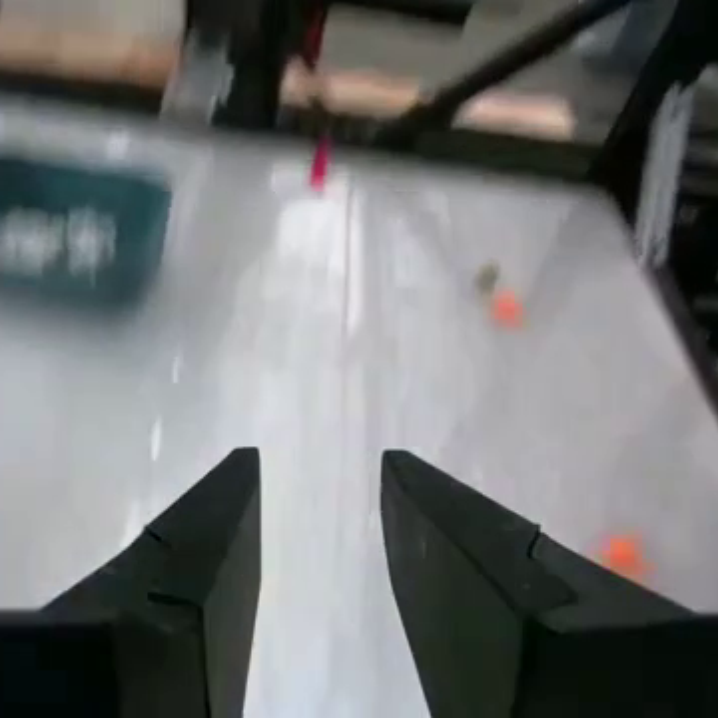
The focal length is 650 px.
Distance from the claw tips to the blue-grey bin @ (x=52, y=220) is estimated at 42.7cm.
